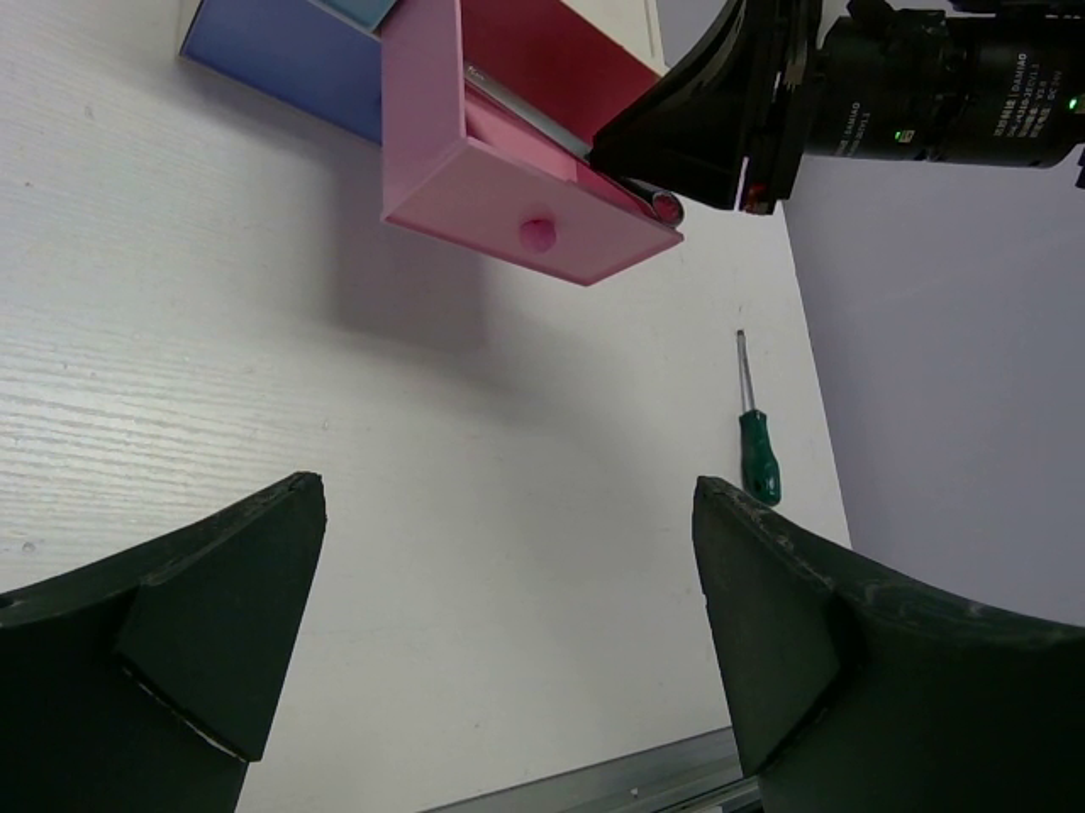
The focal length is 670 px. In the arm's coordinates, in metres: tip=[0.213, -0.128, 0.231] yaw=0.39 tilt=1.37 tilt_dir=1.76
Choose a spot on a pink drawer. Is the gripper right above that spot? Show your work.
Pink drawer: at (477, 182)
Spot straight below the gripper: (182, 590)
Offset right in the picture ≈ 0.047 m
Offset up in the picture ≈ 0.171 m
Picture right, in the arm's axes = (cos(yaw), sin(yaw)) = (cos(0.39), sin(0.39)) = (0.925, 0.380)
Picture up, in the arm's axes = (-sin(yaw), cos(yaw)) = (-0.380, 0.925)
Move = offset right × picture right + offset up × picture up = 0.047 × (0.925, 0.380) + 0.171 × (-0.380, 0.925) = (-0.022, 0.176) m
Goal = tip + move = (0.213, -0.128) + (-0.022, 0.176) = (0.191, 0.048) m
Distance to move = √((-0.022)² + 0.176²) = 0.177 m
Lined up (within 0.02 m)? 0.177 ≥ 0.02, so no
